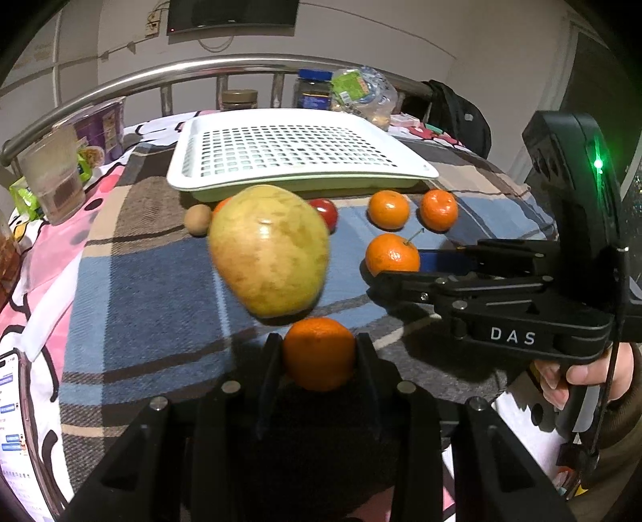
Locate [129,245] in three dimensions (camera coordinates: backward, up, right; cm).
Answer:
(-16.4, 2.6, -16.0)

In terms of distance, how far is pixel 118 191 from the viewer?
0.201 metres

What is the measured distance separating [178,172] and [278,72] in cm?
49.6

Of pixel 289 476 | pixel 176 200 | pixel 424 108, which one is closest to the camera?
pixel 289 476

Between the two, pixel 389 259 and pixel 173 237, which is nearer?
pixel 389 259

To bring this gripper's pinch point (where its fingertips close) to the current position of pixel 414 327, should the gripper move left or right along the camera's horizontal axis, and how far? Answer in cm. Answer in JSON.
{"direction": "right", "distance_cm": 7.0}

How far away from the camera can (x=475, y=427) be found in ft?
0.165

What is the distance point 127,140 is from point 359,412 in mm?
570

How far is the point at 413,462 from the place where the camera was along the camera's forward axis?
0.139ft

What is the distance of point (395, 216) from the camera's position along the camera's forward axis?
21.3cm

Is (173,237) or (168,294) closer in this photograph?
(168,294)

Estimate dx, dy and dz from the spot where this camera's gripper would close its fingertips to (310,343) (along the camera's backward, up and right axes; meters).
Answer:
(0.025, 0.005, -0.003)

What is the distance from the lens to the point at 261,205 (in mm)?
116

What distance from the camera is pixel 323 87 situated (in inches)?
13.94

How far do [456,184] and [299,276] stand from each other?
1.230 feet

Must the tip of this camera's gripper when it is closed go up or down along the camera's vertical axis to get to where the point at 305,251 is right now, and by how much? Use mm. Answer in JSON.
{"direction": "up", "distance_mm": 47}

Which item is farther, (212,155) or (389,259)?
(212,155)

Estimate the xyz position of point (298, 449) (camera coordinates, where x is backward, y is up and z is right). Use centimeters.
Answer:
(-10.5, -9.0, -1.0)

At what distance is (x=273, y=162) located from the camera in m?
0.262

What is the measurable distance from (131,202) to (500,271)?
33.2 cm

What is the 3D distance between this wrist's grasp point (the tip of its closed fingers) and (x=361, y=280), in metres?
0.071

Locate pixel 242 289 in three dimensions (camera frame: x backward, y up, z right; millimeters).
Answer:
(-117, -6, -36)

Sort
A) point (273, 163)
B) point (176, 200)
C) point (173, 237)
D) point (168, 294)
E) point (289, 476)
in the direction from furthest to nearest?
point (273, 163) > point (176, 200) > point (173, 237) > point (168, 294) > point (289, 476)

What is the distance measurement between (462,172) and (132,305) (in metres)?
0.547

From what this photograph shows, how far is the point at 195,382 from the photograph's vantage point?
0.116 meters

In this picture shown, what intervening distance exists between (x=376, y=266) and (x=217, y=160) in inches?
8.99

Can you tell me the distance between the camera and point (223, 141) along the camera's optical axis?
29.4cm
